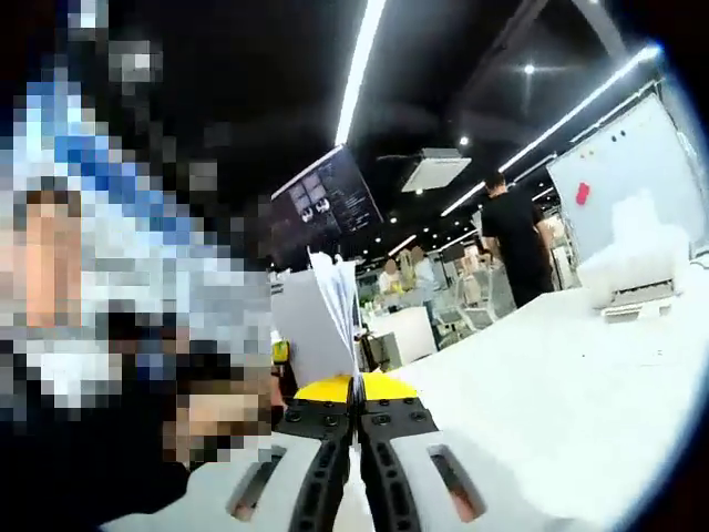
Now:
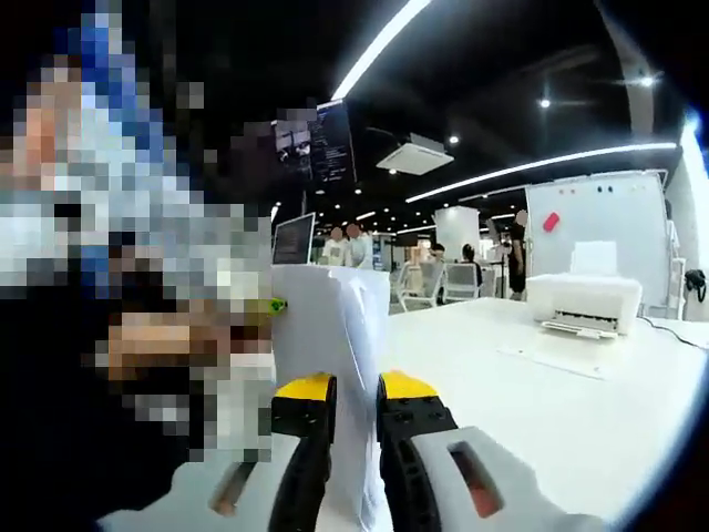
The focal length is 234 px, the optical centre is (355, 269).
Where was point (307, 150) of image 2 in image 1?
[326, 205]
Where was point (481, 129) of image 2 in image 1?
[484, 119]
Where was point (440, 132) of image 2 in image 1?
[448, 138]
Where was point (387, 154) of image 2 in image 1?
[407, 177]
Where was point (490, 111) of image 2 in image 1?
[485, 98]
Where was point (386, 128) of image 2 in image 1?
[396, 152]
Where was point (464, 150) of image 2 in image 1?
[478, 146]
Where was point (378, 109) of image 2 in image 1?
[383, 135]
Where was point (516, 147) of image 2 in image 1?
[523, 124]
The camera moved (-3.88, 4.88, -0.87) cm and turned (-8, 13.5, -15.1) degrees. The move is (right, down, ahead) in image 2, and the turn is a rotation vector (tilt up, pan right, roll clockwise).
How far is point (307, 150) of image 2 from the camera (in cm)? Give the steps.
In image 1: (326, 205)
Lens distortion: too large to triangulate
Depth by eye ≈ 82.7 cm
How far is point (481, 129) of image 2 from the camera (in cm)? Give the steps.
In image 1: (484, 119)
Lens distortion: too large to triangulate
Depth by eye ≈ 249.2 cm
